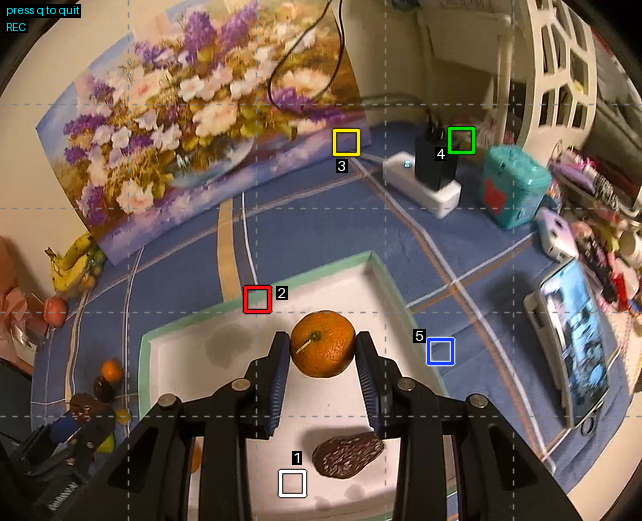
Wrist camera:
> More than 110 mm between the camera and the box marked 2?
Yes.
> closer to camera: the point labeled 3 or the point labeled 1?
point labeled 1
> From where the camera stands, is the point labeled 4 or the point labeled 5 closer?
point labeled 5
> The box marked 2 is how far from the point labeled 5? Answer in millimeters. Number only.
186
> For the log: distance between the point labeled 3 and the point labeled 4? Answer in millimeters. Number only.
231
